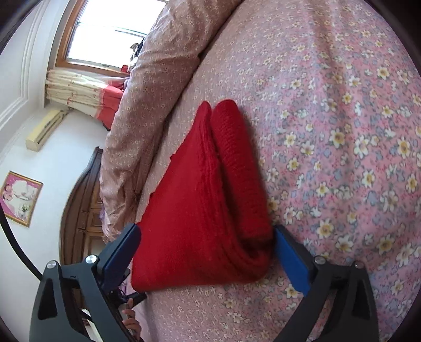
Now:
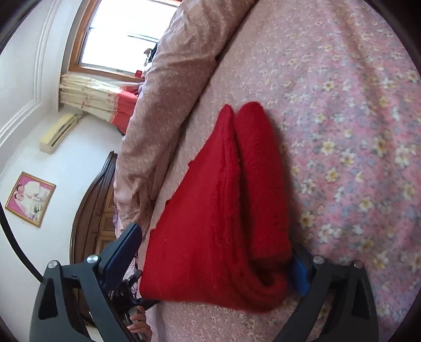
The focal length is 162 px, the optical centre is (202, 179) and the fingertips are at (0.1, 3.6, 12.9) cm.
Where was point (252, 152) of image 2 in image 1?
[228, 145]
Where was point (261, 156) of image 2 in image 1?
[236, 149]
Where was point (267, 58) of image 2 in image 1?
[245, 57]
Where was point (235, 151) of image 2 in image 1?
[212, 144]
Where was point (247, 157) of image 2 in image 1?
[225, 150]
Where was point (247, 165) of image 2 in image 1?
[225, 157]
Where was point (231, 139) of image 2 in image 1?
[208, 133]
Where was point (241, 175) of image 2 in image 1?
[221, 166]
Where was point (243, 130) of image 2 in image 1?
[219, 125]
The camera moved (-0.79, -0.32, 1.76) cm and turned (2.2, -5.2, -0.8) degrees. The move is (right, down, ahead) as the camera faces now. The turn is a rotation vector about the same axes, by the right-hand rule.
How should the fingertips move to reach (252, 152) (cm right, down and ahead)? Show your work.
Same point in image 1: (228, 145)
Lens distortion: too large to triangulate
Depth by eye ≈ 11.6 cm
Right of the camera ≈ 3.8 cm
Down from the camera ≈ -2.1 cm
Offset = (right, down, depth) − fingertips = (3.8, -2.1, 11.6) − (0.1, 3.6, 12.9) = (3.7, -5.7, -1.3) cm
Between the fingers? no
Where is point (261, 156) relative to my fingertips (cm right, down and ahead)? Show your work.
Same point in image 1: (236, 149)
Lens distortion: too large to triangulate
Depth by eye ≈ 11.1 cm
Right of the camera ≈ 4.3 cm
Down from the camera ≈ -1.7 cm
Offset = (right, down, depth) − fingertips = (4.3, -1.7, 11.1) − (0.1, 3.6, 12.9) = (4.2, -5.3, -1.8) cm
Between the fingers? no
